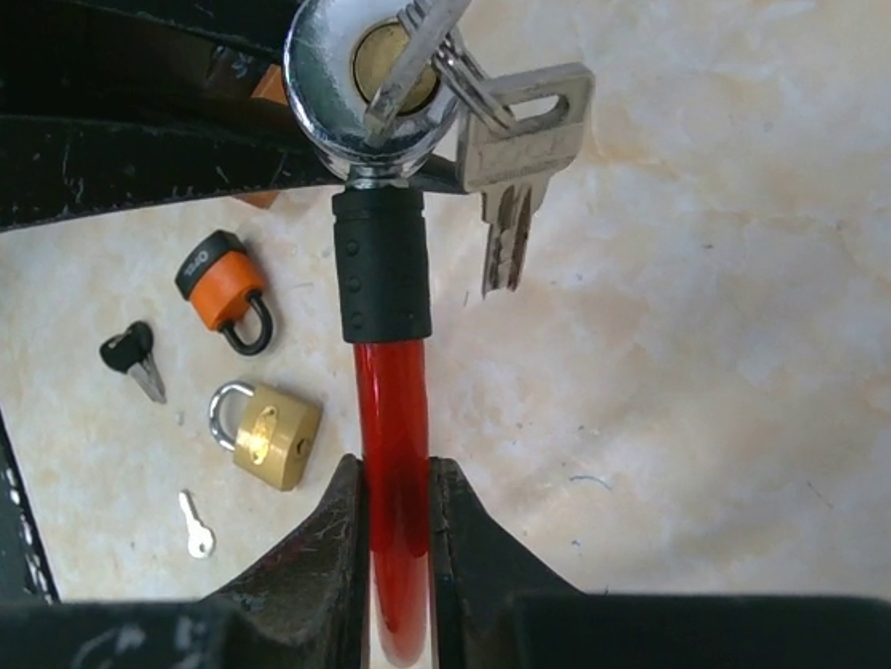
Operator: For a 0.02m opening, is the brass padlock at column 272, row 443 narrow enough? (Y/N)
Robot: N
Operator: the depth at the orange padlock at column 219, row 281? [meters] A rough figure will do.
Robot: Looks like 0.39m.
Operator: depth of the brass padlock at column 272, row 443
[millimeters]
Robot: It's about 366mm away.
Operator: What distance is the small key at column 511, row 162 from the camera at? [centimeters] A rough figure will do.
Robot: It's 12cm away.
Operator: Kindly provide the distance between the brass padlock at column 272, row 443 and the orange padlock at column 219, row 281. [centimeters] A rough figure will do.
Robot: Somewhere around 10cm.
